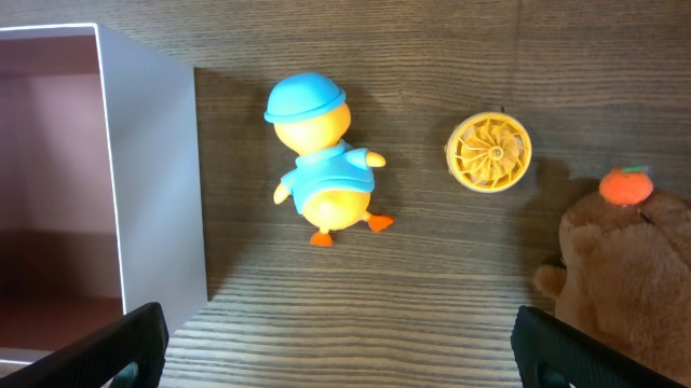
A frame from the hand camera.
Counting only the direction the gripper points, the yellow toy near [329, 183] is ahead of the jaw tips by 126 mm.
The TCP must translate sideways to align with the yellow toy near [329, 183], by 8 mm to the left.
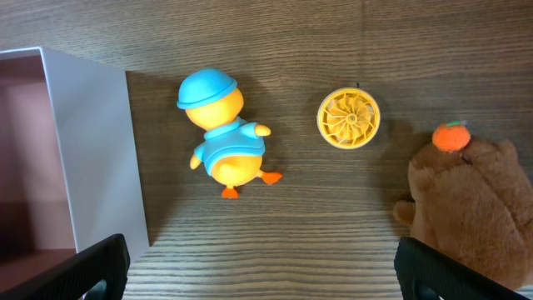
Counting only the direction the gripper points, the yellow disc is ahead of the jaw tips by 140 mm.
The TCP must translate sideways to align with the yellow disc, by 68 mm to the right.
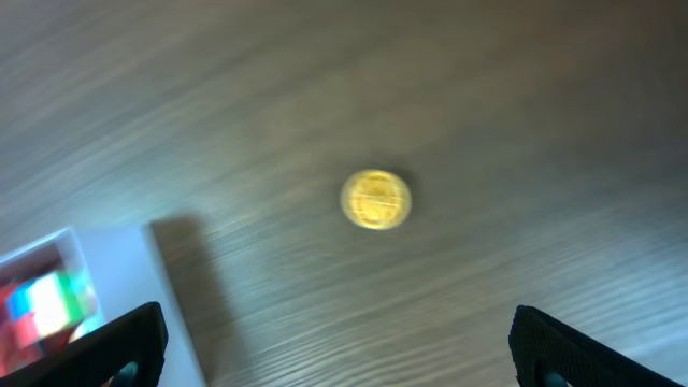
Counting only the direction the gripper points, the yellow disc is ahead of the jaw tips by 202 mm.
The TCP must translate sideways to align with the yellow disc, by 30 mm to the right.
